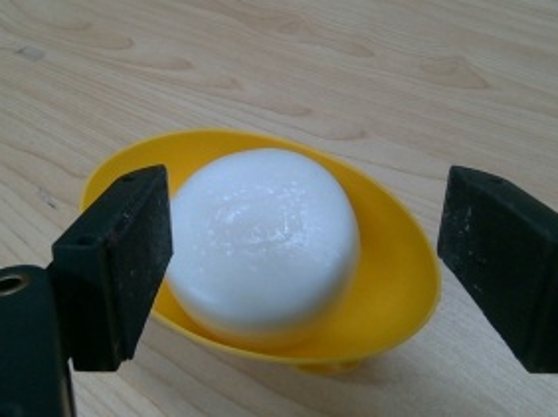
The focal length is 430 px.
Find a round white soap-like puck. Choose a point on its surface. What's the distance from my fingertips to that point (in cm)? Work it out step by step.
Where the fingertips would meet: pixel (304, 204), depth ~ 11.2 cm
Round white soap-like puck: pixel (260, 271), depth ~ 12.8 cm
Ahead = object depth - fingertip depth = 12.8 - 11.2 = 1.6 cm
Right of the fingertips ~ -1.2 cm
Down from the fingertips ~ 2.1 cm
Distance = sqrt(ahead**2 + right**2 + down**2) = sqrt(1.6**2 + (-1.2)**2 + 2.1**2) = 2.9 cm
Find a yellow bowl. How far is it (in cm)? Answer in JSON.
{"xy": [382, 313], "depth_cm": 13.6}
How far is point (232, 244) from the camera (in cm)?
13.4
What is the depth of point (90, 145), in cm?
24.3
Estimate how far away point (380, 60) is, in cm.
25.8
